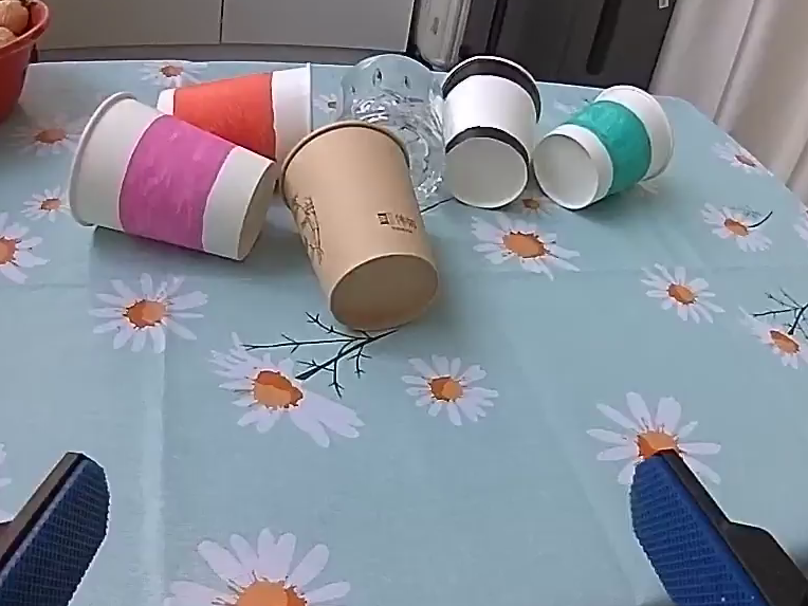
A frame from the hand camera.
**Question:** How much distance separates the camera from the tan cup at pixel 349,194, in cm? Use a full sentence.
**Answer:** Relative to the camera, the tan cup at pixel 349,194 sits at a depth of 30.0 cm.

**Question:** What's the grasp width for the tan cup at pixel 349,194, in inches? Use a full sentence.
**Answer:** To fit around the tan cup at pixel 349,194, the fingers should spread 2.2 in.

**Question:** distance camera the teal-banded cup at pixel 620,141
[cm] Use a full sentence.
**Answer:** The teal-banded cup at pixel 620,141 lies at roughly 41.1 cm from the camera.

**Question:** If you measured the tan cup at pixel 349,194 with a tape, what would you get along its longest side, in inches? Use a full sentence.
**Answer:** Measured along its longest side, the tan cup at pixel 349,194 is about 4.2 in.

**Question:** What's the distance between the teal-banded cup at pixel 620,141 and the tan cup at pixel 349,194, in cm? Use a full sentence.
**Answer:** The segment joining the teal-banded cup at pixel 620,141 and the tan cup at pixel 349,194 has a length of 21.5 cm.

